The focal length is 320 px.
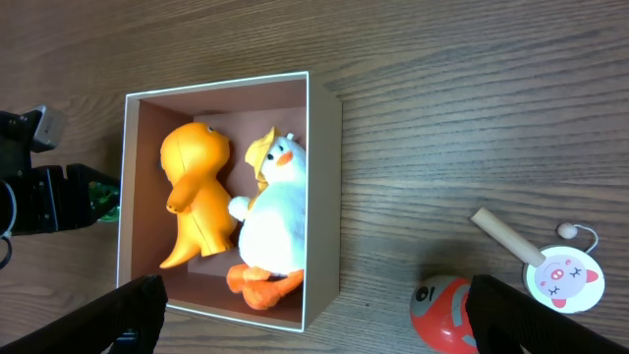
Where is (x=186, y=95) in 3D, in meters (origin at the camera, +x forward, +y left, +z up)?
(0.296, 0.117, 0.074)

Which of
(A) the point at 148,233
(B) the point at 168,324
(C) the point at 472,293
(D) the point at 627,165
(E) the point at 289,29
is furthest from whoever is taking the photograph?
(B) the point at 168,324

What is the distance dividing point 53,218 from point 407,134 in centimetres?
34.7

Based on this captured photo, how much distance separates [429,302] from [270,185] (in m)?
0.16

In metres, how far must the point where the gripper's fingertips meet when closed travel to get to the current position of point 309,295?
0.15

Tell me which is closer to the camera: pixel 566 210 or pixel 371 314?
pixel 566 210

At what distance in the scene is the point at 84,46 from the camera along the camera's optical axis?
47.3cm

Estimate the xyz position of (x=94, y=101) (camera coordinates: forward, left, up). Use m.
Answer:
(0.457, 0.314, 0.107)

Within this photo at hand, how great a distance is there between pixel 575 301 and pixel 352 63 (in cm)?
27.2

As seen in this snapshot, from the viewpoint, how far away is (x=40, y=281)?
18.83 inches

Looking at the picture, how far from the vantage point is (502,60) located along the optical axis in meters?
0.27

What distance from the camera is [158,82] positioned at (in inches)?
16.27

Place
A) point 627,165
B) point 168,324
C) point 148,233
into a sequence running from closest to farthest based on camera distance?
point 627,165 → point 148,233 → point 168,324

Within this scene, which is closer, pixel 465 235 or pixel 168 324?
pixel 465 235

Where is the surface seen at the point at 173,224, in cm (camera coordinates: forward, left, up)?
(35.7, 15.5, -5.5)

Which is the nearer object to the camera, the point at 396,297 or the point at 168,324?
the point at 396,297

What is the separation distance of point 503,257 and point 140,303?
0.896ft

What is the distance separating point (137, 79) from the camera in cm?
42.9

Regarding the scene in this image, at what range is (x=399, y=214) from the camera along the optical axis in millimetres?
295

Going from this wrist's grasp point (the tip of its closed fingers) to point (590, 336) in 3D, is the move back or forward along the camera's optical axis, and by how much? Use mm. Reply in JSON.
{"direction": "back", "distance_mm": 37}

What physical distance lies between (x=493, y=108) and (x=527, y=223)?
0.326 ft

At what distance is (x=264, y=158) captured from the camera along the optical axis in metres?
0.29

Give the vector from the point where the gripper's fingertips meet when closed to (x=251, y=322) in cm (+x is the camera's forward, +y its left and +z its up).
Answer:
(15.1, 4.7, -7.8)

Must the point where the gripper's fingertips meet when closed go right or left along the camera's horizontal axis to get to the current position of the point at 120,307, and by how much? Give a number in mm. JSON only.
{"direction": "left", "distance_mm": 46}

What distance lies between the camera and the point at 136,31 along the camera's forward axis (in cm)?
43.5

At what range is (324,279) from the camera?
268 millimetres

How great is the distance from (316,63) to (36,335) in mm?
316
